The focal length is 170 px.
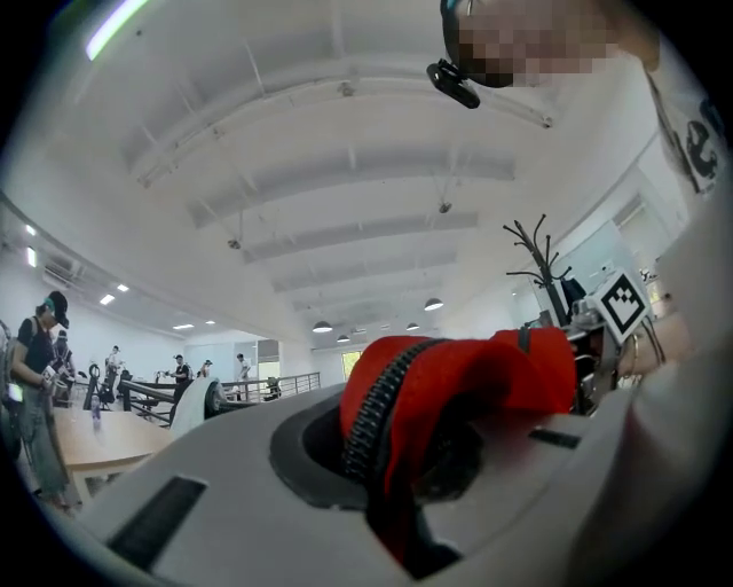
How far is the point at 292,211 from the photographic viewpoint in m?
2.806

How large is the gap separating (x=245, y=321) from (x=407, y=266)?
457.4cm

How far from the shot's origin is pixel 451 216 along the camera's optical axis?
3.481 meters

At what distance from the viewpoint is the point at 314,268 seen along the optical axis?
465.0 centimetres

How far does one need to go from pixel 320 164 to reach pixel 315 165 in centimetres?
6.7

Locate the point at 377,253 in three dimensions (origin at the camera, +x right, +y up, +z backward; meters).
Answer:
(0.257, 1.051, -4.465)

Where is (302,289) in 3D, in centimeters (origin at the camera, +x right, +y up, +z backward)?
(-200.7, 13.2, -515.5)

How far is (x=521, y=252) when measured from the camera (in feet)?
9.212

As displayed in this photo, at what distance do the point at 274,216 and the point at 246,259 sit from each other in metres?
1.619

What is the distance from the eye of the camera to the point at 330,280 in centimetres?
493.9

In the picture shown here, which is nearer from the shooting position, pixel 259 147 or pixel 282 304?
pixel 259 147

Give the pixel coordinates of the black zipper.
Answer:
[369, 402]

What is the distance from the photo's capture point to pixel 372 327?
7.362m

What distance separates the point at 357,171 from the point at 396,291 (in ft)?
14.543

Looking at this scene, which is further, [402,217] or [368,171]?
[402,217]

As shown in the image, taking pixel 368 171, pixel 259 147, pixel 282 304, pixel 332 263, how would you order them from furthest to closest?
1. pixel 282 304
2. pixel 332 263
3. pixel 368 171
4. pixel 259 147

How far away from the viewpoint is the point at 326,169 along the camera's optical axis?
213.9cm

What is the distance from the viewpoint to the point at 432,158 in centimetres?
213.5
